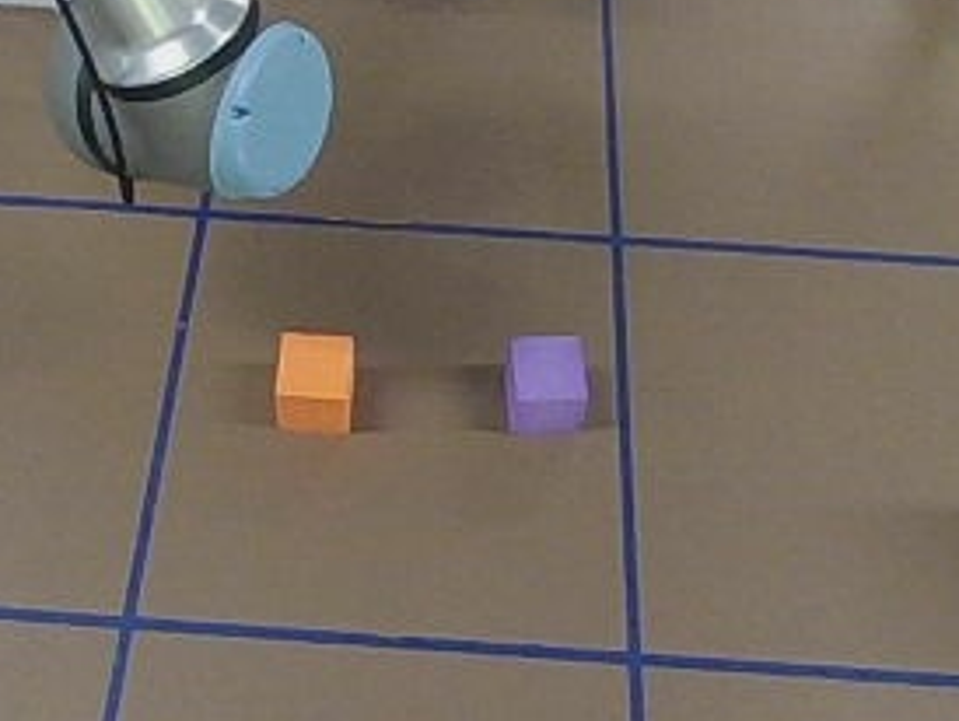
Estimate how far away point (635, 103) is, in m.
1.338
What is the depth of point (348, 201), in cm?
126.1
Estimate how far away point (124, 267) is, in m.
1.213
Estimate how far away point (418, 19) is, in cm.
140.3
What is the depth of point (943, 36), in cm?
138.7
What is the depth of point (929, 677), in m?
0.997
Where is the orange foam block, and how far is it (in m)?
(316, 372), 1.077 m
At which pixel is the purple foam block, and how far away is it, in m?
(547, 372), 1.082 m
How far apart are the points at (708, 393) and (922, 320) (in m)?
0.222
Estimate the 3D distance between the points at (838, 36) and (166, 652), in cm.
93.9
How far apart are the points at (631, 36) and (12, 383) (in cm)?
73.6
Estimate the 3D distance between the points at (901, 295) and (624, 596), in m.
0.408
